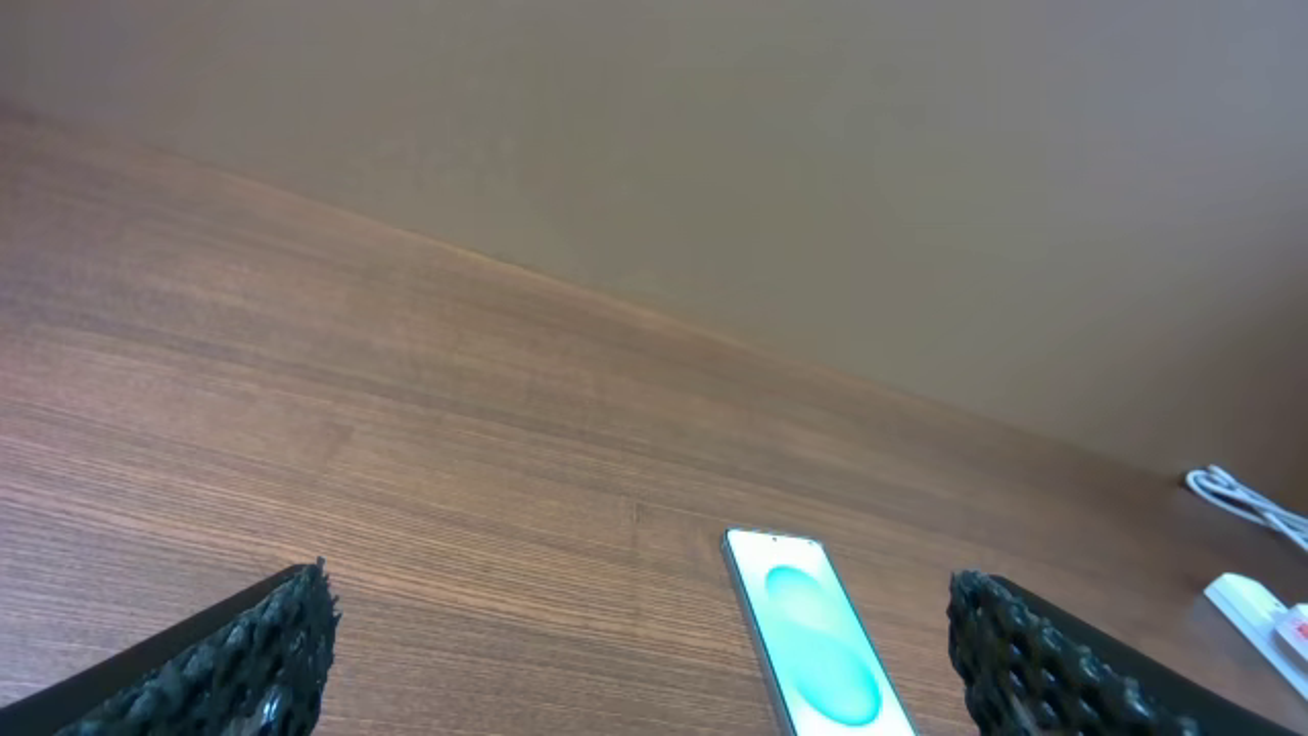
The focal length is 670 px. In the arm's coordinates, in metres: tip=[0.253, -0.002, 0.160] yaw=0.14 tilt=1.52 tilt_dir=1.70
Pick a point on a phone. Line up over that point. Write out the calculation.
Phone: pixel (828, 681)
Spot straight below the gripper: below the image
Offset right in the image ≈ 0.158 m
Offset up in the image ≈ 0.145 m
Image right, in the arm's axes = (cos(yaw), sin(yaw)) = (cos(0.14), sin(0.14)) = (0.990, 0.140)
Image up, in the arm's axes = (-sin(yaw), cos(yaw)) = (-0.140, 0.990)
Move = offset right × image right + offset up × image up = 0.158 × (0.990, 0.140) + 0.145 × (-0.140, 0.990) = (0.136, 0.166) m
Goal = tip + move = (0.253, -0.002) + (0.136, 0.166) = (0.389, 0.164) m
Distance to move = √(0.136² + 0.166²) = 0.215 m
Lined up to begin with (within 0.02 m)? 0.215 ≥ 0.02, so no
